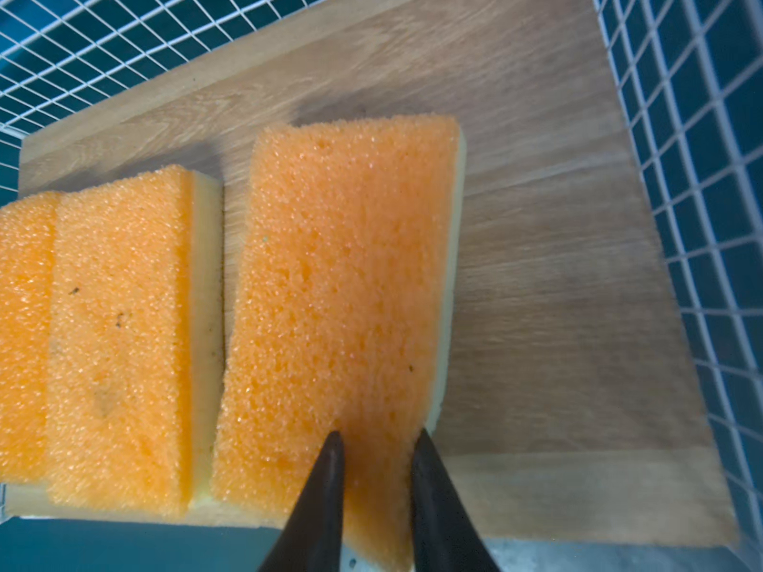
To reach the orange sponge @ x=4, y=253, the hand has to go left.
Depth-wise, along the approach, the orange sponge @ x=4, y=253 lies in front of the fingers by 7.1 centimetres.
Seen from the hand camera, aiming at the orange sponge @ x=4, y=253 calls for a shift up.
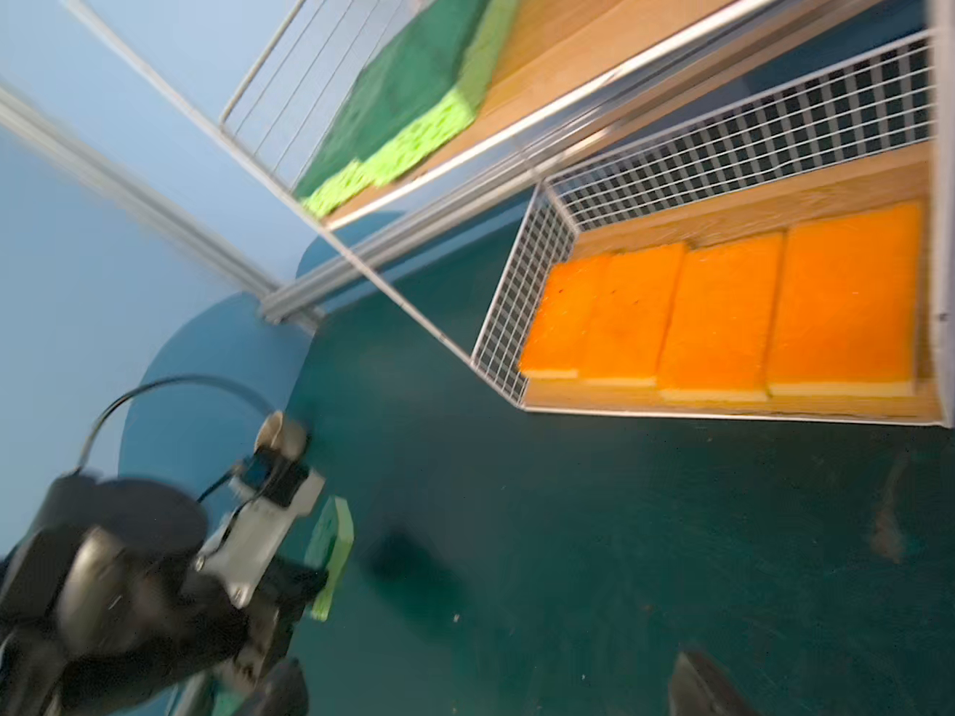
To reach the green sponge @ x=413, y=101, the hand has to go left.
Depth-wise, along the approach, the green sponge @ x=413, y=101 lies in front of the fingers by 19.7 centimetres.
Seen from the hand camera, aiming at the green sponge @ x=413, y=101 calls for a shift up.
